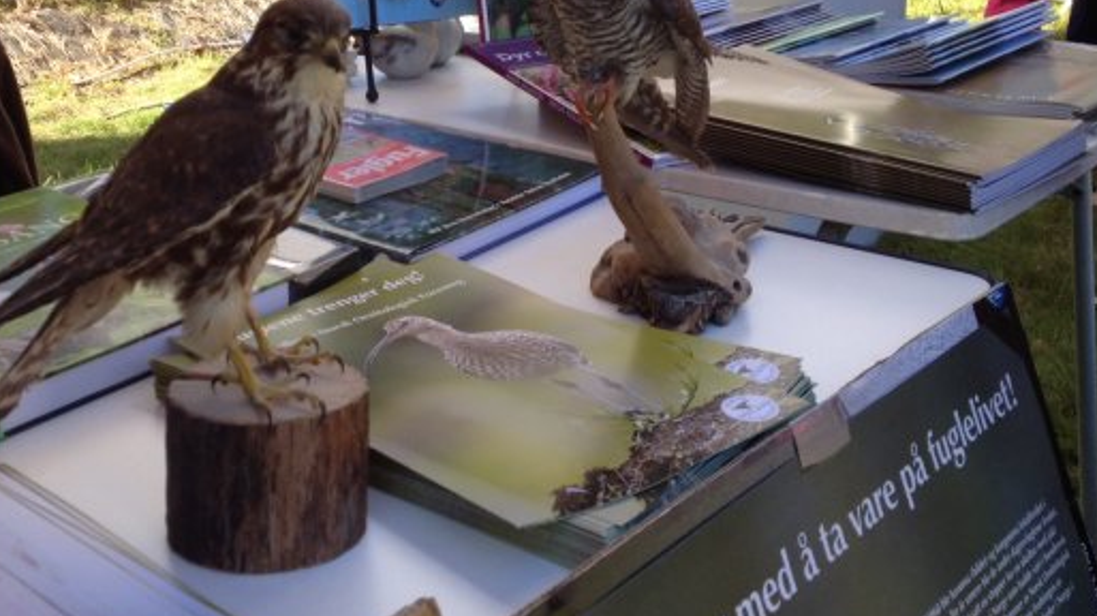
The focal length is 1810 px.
Estimate how far from the lens the book cover with bird at (537, 388) is. Use cm. Answer: 87.8 centimeters
